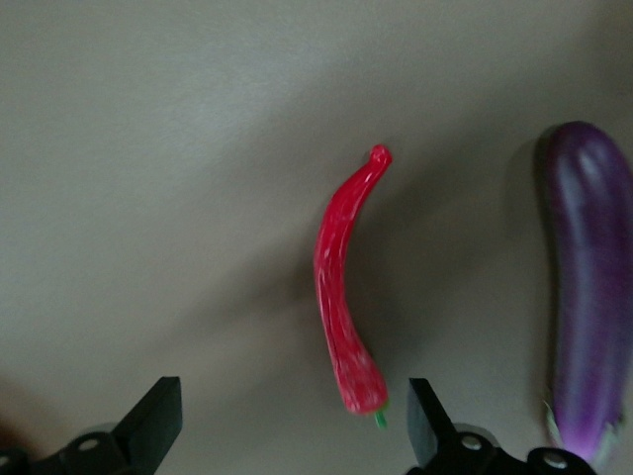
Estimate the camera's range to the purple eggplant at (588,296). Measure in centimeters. Depth: 20.6 centimeters.
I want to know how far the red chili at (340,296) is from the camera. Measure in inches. Somewhere near 8.5 inches.
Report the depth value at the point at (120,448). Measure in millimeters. Approximately 107 millimeters.
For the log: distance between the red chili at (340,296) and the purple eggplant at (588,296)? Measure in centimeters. I'd say 13.5 centimeters.
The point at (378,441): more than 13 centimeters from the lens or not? Yes
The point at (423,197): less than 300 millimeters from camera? Yes
